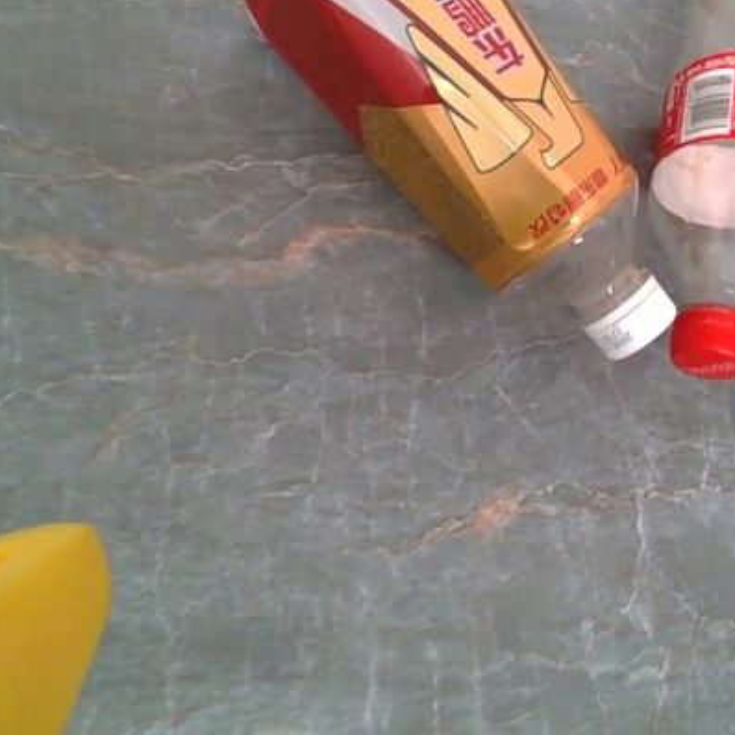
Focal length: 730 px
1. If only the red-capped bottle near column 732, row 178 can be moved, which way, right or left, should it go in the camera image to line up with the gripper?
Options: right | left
left
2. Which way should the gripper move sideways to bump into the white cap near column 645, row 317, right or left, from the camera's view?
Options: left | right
right
